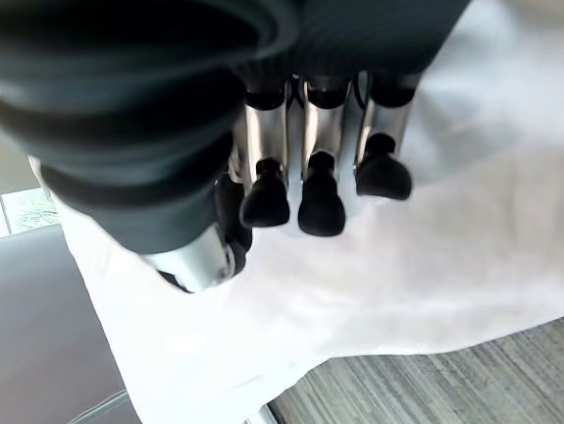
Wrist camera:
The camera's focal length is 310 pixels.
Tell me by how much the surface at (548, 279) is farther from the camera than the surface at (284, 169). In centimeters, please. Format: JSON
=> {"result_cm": 2.5}
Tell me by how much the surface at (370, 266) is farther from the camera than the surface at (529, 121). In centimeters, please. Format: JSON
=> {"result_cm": 3.6}
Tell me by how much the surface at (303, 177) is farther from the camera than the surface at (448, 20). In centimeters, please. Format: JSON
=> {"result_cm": 4.5}
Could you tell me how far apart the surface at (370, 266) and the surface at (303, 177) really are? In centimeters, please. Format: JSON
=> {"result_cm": 6.8}
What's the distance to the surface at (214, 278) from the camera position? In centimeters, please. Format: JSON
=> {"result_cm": 9.8}
